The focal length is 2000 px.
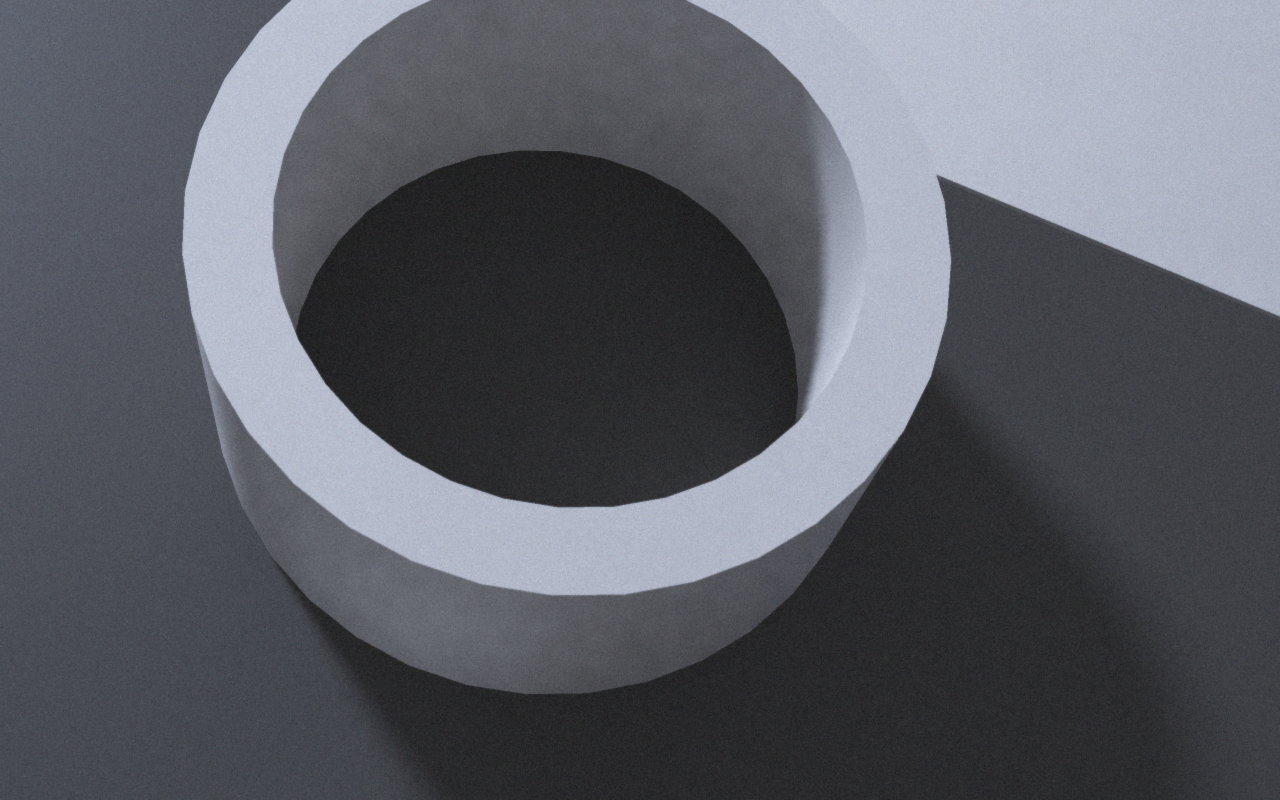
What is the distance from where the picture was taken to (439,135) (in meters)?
0.300

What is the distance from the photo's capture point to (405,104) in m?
0.285

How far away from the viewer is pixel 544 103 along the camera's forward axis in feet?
0.982

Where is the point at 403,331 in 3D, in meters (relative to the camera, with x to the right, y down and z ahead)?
(-0.035, -0.010, 0.298)

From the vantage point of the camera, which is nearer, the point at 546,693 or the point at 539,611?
the point at 539,611

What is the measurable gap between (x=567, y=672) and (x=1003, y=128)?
90.8 centimetres

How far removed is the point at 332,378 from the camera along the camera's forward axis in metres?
0.294

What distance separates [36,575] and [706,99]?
11.6 cm

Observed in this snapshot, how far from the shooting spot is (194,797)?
26.9 cm

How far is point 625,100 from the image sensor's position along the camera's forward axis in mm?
296

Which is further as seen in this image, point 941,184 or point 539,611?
point 941,184

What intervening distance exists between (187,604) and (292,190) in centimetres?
6.0

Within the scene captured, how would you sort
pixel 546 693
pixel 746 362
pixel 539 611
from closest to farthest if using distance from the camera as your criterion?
pixel 539 611, pixel 546 693, pixel 746 362

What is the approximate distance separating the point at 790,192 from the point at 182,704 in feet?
0.365

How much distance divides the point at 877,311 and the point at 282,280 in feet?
0.265

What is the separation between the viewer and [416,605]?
25.1 centimetres

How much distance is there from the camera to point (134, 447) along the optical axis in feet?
0.941

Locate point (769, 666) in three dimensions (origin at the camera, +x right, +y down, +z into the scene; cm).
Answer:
(1.8, 3.8, 28.5)

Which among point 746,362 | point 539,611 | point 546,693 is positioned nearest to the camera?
point 539,611

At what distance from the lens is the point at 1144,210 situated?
1.120 m

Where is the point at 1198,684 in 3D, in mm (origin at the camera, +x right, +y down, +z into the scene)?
(82, 42, 292)

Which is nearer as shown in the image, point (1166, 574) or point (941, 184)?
point (1166, 574)

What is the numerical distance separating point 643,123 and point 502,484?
0.059 meters
